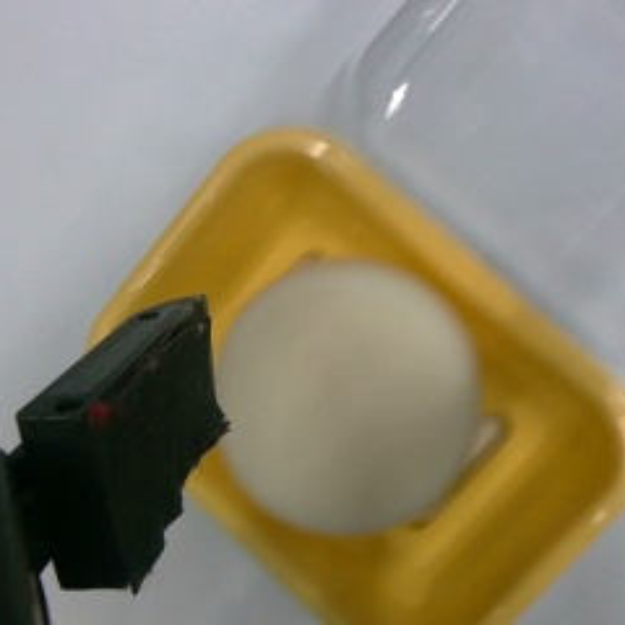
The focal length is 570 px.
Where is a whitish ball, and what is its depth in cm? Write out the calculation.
Location: (347, 394)
Edge pixels: (243, 310), (451, 484)
Size in pixels = √((451 - 243)² + (484 - 310)²) = 271 px
True size ≈ 6.5 cm
Depth = focal length · true size / size in pixels = 570 · 6.5 / 271 = 13.7 cm
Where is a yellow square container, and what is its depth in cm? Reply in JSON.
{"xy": [558, 470], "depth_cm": 15.7}
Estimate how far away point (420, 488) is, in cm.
12.9
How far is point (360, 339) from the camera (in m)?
0.13
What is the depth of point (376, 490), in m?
0.13
